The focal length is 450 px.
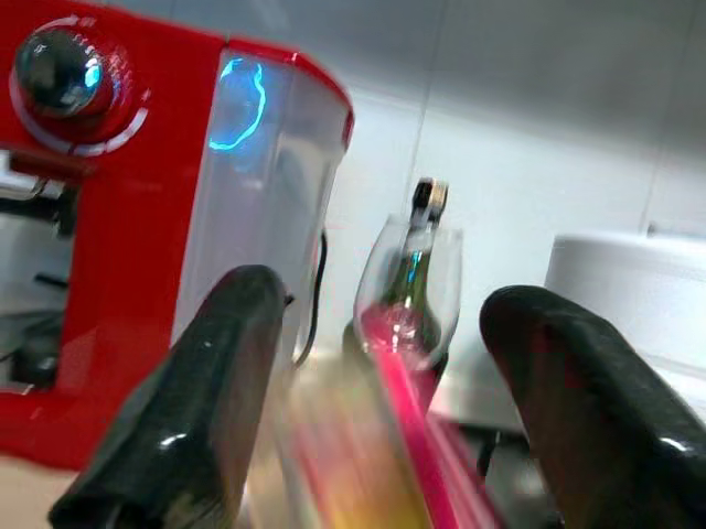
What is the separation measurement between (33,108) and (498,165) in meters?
0.430

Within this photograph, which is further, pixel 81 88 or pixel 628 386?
pixel 81 88

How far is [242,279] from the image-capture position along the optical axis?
90 mm

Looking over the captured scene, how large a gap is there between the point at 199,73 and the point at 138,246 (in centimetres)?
10.8

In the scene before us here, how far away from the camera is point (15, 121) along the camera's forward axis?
0.255m

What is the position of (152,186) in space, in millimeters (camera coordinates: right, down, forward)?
(-117, -43, 264)

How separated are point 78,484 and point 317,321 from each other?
43.5cm

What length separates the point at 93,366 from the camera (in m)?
0.271

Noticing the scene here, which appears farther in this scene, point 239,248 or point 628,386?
point 239,248

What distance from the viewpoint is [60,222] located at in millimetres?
329

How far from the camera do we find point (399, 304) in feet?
1.284

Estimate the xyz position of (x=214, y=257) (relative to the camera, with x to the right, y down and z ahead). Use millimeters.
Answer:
(-82, -1, 270)

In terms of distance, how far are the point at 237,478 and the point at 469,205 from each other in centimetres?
47.1

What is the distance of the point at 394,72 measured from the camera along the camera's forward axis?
1.613 ft

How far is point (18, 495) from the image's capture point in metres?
0.237

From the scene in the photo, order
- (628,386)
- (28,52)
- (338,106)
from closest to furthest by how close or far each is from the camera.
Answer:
(628,386) → (28,52) → (338,106)

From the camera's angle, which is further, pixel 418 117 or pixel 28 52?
pixel 418 117

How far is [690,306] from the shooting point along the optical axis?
0.276 m

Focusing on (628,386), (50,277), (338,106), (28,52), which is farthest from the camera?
(50,277)

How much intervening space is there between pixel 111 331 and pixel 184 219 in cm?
8.1

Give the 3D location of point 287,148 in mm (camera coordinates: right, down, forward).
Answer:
(-39, -68, 274)

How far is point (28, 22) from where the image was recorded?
252 millimetres

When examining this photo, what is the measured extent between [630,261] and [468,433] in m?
0.229
